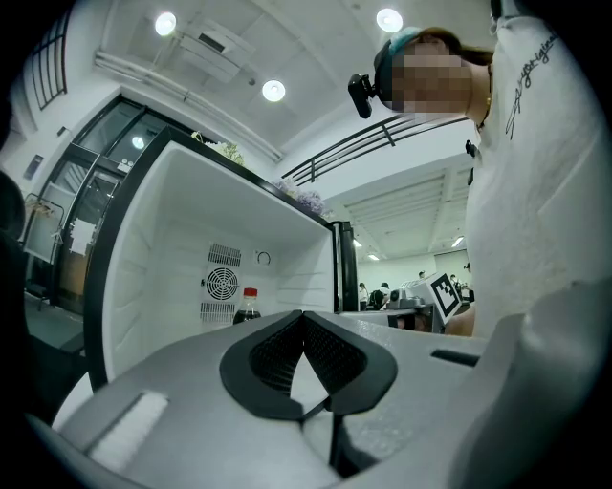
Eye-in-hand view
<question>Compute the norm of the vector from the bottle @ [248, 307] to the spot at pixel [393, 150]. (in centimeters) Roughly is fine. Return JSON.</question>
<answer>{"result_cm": 249}</answer>
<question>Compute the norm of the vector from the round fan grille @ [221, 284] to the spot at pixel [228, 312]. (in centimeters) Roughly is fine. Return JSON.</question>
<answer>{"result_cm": 8}</answer>
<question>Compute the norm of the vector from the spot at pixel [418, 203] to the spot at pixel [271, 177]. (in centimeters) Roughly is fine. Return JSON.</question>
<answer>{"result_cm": 371}</answer>
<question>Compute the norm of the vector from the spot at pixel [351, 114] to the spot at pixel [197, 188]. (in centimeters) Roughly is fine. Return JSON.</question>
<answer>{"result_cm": 414}</answer>
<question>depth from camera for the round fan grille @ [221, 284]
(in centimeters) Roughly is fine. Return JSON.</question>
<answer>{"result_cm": 32}</answer>
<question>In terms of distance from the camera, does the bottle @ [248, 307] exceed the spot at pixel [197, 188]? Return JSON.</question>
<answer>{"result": true}</answer>
